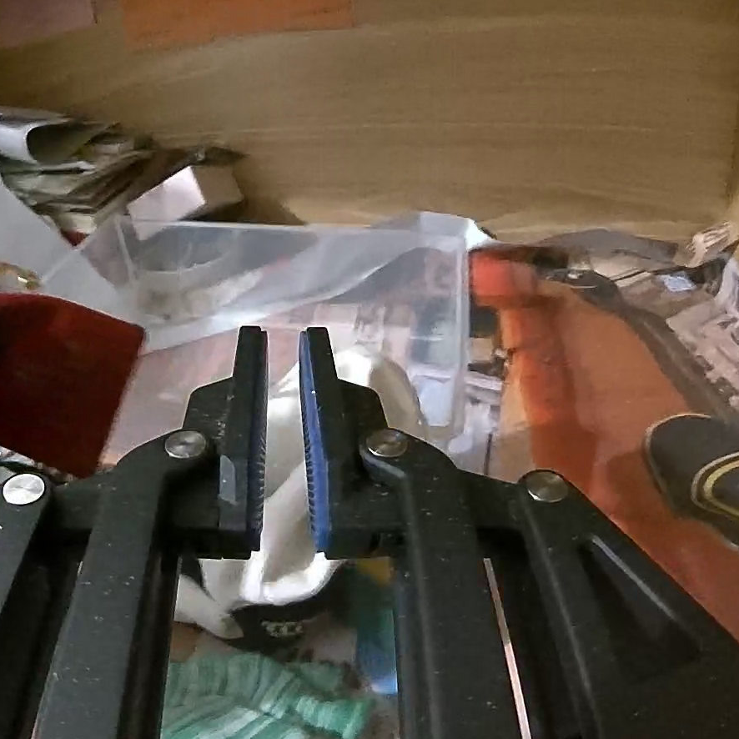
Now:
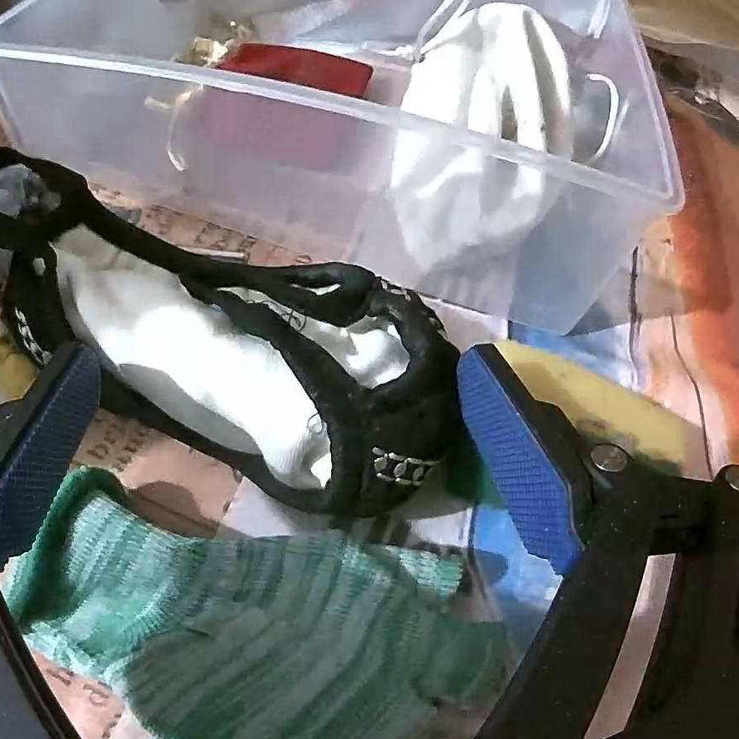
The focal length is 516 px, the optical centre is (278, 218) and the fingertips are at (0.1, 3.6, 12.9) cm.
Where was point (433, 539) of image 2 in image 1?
[331, 658]
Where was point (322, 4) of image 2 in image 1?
[237, 278]
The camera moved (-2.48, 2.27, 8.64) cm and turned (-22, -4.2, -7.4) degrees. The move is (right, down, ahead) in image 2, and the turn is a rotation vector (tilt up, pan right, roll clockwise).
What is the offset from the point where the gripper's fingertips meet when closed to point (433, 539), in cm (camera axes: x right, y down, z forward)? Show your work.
In image 1: (331, 658)
Lens distortion: too large to triangulate
Depth by eye: about 11.1 cm
Right of the camera: about 4.0 cm
Down from the camera: about 8.4 cm
From the fingertips = (right, down, depth) - fingertips = (4.0, 8.4, 11.1) - (0.1, 3.6, 12.9) = (3.9, 4.8, -1.8) cm
Would closing now pinch that exact spot? no
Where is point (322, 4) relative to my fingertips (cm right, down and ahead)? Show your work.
In image 1: (237, 278)
Lens distortion: too large to triangulate
Depth by eye: about 29.1 cm
Right of the camera: about 2.7 cm
Down from the camera: about -12.9 cm
From the fingertips = (right, down, depth) - fingertips = (2.7, -12.9, 29.1) - (0.1, 3.6, 12.9) = (2.6, -16.5, 16.2) cm
Would closing now pinch that exact spot? no
